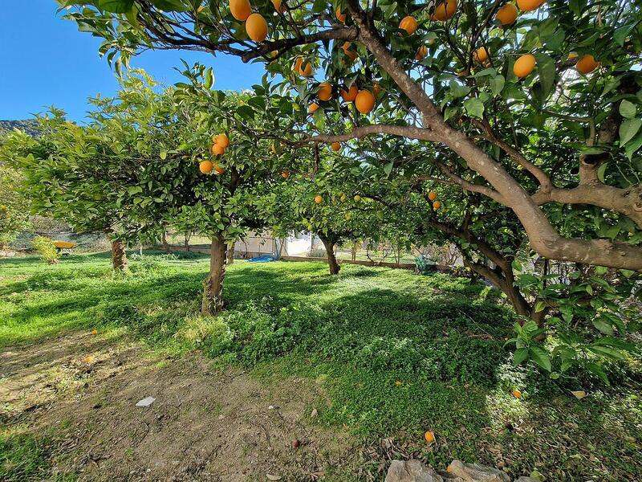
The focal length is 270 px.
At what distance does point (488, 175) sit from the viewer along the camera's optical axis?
39.2 inches

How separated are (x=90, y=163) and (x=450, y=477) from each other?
3999 millimetres

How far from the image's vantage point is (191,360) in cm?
308

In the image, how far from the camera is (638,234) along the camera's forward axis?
1.01m

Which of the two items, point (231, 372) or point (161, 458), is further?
point (231, 372)

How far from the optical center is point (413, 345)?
3.29 meters

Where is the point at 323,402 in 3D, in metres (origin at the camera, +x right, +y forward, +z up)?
(0.02, 2.31, -1.40)

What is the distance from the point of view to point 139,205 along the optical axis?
3041 mm

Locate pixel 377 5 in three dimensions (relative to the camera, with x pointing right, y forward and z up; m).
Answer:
(0.24, 1.11, 0.98)

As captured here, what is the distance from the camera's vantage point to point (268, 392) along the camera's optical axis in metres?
2.47

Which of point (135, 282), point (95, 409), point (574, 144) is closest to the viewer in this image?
point (574, 144)

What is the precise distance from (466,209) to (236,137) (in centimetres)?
285

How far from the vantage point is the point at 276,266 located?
11.6 m

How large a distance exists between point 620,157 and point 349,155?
1697mm

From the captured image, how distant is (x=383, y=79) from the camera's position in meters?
1.26

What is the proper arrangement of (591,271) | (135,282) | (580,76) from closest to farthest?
1. (580,76)
2. (591,271)
3. (135,282)

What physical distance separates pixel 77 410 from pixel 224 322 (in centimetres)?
185

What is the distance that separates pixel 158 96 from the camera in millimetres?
2986

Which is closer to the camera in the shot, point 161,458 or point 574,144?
point 574,144

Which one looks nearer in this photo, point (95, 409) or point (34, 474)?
point (34, 474)

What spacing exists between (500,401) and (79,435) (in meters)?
3.35

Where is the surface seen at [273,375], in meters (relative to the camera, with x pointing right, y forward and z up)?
(-0.49, 2.75, -1.39)

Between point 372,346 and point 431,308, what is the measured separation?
2337 mm
